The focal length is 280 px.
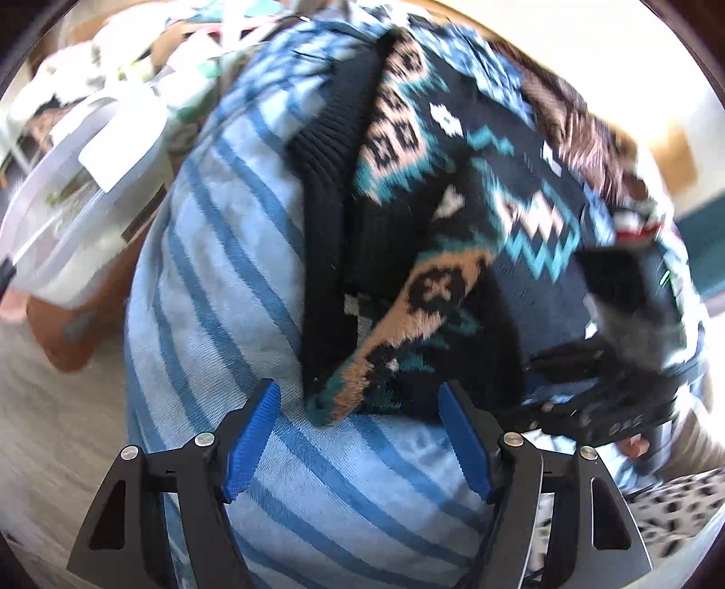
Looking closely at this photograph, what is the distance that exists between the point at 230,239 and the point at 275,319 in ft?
0.212

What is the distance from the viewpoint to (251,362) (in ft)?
0.479

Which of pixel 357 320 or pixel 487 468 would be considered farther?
pixel 357 320

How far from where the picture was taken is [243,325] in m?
0.152

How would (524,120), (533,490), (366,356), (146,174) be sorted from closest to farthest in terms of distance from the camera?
(533,490)
(366,356)
(146,174)
(524,120)

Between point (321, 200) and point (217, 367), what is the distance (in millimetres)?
122

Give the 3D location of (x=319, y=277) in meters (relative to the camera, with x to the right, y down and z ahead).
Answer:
(-0.024, -0.016, 0.163)

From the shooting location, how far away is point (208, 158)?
0.193m

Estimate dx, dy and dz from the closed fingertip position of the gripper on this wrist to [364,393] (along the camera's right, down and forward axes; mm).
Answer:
(2, 9, 3)

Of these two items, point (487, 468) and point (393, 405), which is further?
point (393, 405)

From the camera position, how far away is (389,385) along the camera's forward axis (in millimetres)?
148

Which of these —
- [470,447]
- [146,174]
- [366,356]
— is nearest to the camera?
[470,447]

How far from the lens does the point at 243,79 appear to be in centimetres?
21.7

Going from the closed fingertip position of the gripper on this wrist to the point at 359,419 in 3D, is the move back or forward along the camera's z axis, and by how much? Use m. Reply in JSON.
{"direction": "forward", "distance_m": 0.028}

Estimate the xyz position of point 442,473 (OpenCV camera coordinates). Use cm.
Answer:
(6.0, 12.4, 17.1)

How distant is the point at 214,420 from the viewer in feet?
0.433

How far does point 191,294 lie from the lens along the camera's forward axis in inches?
6.29

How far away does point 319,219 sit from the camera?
0.170m

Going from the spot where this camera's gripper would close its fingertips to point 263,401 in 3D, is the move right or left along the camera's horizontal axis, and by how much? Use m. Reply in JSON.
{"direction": "left", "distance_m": 0.036}

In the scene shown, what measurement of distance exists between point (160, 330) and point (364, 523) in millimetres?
187

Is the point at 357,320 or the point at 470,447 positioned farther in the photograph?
the point at 357,320

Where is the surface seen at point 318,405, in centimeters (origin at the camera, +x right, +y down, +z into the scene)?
(-2.2, 5.3, 13.9)

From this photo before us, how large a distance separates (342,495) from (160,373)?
5.43 inches

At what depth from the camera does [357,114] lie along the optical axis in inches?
7.55

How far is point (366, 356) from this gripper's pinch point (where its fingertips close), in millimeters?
11

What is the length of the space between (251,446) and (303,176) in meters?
0.173

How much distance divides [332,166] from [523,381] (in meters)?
0.186
